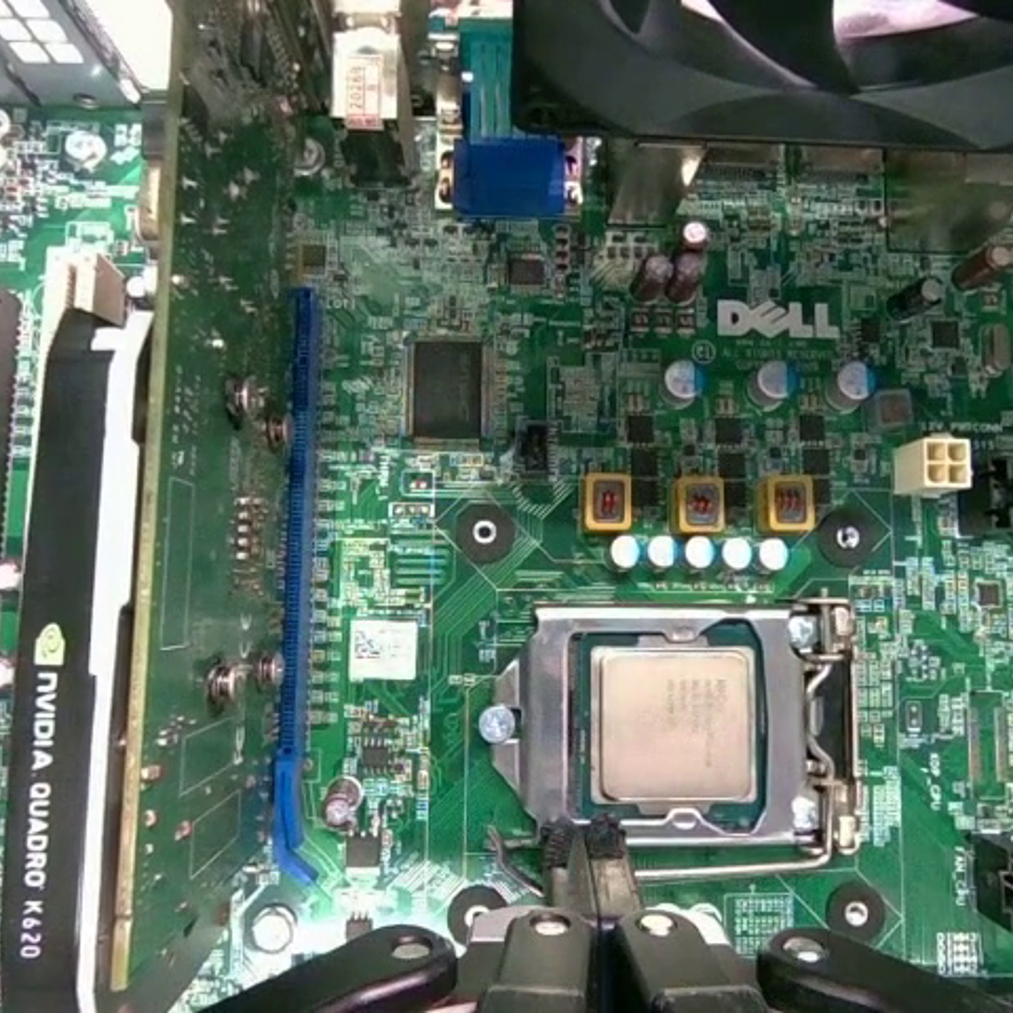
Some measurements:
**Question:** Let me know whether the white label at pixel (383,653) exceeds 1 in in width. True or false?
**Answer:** False

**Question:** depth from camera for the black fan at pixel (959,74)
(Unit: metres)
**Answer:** Roughly 0.121 m from the viewpoint.

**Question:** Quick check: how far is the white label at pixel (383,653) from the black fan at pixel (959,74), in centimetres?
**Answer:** Around 13.8 cm, point to point.

